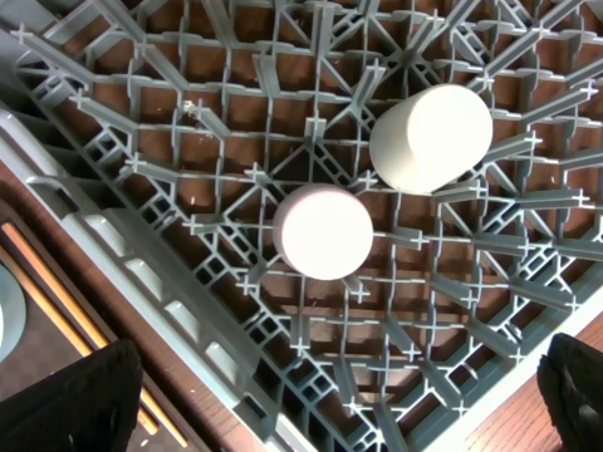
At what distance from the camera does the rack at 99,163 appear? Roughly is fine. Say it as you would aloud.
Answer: Three hundred forty-four millimetres.
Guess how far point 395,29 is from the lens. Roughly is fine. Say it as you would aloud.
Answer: Three hundred forty-one millimetres.
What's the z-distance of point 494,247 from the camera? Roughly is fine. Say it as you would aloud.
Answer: Three hundred twenty-four millimetres.
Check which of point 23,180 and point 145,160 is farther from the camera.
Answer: Point 145,160.
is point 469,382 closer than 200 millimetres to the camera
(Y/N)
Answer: N.
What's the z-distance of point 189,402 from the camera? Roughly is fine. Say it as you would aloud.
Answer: Three hundred sixty-three millimetres.
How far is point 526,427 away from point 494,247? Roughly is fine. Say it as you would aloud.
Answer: One hundred eighty-three millimetres.
